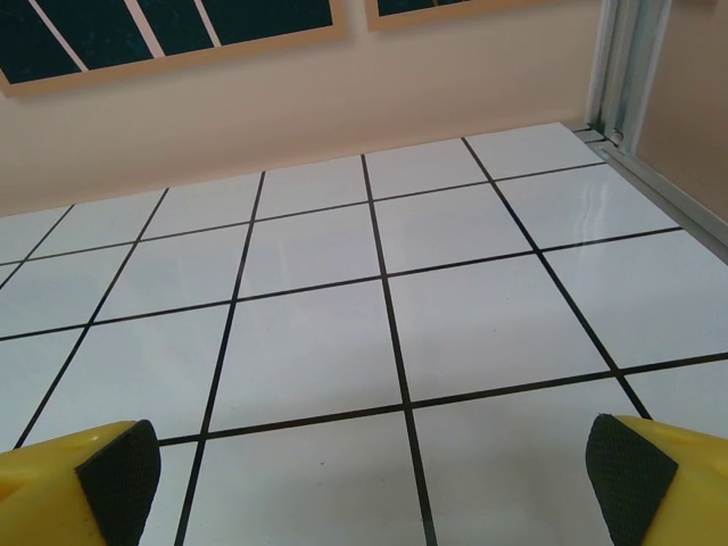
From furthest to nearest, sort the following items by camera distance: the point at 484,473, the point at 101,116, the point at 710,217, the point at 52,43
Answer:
the point at 101,116, the point at 52,43, the point at 710,217, the point at 484,473

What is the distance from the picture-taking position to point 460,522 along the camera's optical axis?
0.170 metres

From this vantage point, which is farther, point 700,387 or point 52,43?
point 52,43

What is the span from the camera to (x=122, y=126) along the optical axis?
0.447m

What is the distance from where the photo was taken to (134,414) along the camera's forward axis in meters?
0.234

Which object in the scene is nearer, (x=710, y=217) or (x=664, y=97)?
(x=710, y=217)

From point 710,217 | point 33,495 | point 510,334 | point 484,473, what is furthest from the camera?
point 710,217

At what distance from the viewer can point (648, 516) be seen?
75 mm

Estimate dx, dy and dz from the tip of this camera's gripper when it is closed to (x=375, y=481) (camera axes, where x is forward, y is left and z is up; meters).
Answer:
(0.094, -0.003, -0.051)

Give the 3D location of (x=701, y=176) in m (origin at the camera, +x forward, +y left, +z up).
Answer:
(0.361, -0.274, 0.082)

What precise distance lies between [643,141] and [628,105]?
40 millimetres

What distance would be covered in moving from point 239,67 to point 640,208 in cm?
36.4

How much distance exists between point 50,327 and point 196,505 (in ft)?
0.629

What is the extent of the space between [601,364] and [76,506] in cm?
21.7

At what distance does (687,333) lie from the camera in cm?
22.2

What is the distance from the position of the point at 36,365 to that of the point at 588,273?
34.1cm

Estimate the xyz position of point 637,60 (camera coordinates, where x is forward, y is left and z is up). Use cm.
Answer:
(41.9, -25.8, 20.4)

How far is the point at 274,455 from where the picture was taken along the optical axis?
20.4cm

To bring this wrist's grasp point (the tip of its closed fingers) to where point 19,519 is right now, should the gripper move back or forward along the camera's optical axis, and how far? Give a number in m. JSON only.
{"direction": "back", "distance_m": 0.033}

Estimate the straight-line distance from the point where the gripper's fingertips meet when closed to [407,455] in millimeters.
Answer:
111

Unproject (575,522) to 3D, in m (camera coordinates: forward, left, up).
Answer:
(0.164, -0.078, -0.090)

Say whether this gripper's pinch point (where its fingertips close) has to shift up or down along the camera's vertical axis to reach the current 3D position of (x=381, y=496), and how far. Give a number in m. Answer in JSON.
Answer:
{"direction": "down", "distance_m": 0.055}

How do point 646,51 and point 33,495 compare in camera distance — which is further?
point 646,51

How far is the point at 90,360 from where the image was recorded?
0.888ft

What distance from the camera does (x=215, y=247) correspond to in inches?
13.83

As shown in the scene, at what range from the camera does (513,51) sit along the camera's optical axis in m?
0.435

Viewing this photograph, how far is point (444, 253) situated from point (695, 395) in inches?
6.16
